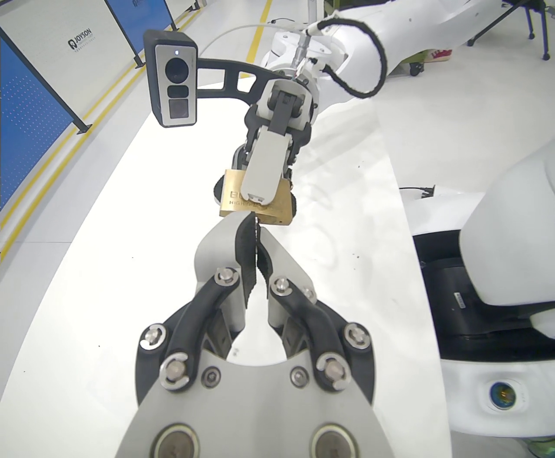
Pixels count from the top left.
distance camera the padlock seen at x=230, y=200 4.9 inches
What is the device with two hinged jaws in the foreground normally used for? It is normally used for gripping and holding objects.
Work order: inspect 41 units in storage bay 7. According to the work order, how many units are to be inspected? The work order states that 41 units are to be inspected.
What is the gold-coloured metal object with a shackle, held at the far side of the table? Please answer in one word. Padlock.
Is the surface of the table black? No, the surface of the table is not black.
